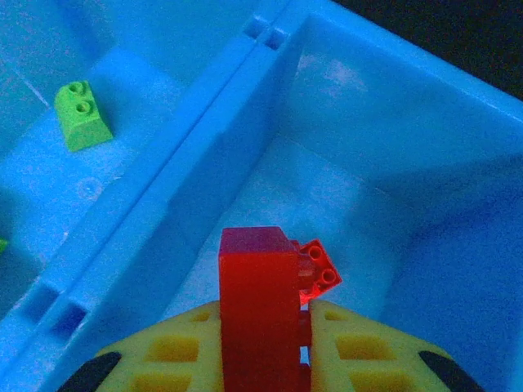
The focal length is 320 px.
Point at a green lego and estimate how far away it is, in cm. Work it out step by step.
Pixel: (82, 114)
Endpoints: (65, 86), (92, 146)
Apparent size = √((92 - 65)² + (146 - 86)²) = 66 px
True size ≈ 4.2 cm
Distance from the camera = focal length · true size / apparent size = 320 · 4.2 / 66 = 20.4 cm
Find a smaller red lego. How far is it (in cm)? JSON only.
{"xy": [320, 273], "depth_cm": 19.7}
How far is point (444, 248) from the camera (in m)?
0.189
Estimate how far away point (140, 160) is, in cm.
11.6
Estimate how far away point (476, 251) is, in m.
0.161
